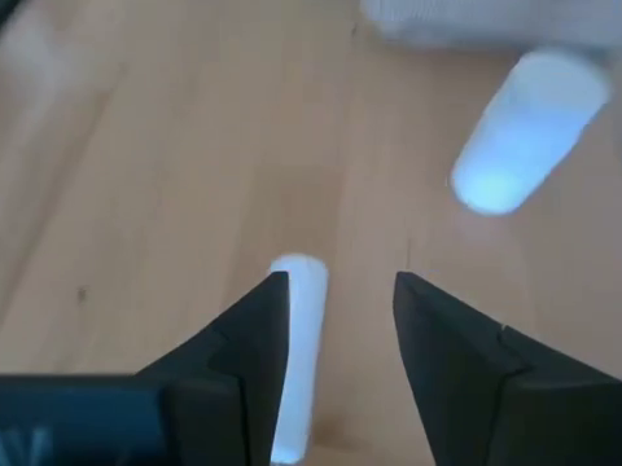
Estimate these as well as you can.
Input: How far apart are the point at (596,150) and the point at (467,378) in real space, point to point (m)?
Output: Approximately 0.232m
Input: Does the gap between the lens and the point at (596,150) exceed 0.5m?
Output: No
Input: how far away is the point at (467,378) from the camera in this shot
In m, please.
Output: Approximately 0.071m
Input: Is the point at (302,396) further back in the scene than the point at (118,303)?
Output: No
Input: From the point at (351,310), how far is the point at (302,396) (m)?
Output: Approximately 0.047m
